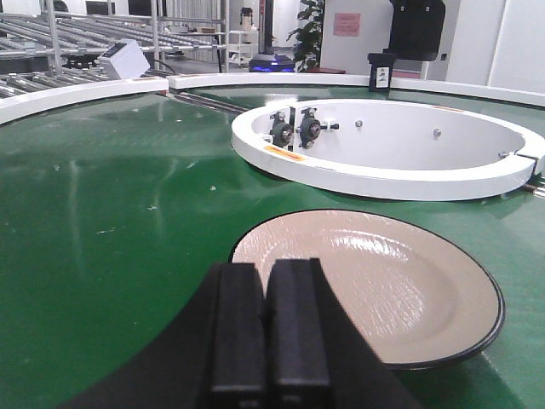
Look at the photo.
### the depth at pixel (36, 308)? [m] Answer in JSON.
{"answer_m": 0.351}

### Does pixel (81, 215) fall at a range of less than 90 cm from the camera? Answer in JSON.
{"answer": true}

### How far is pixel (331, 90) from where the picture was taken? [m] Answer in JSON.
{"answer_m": 1.454}

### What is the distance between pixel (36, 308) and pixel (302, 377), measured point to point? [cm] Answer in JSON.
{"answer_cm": 34.4}

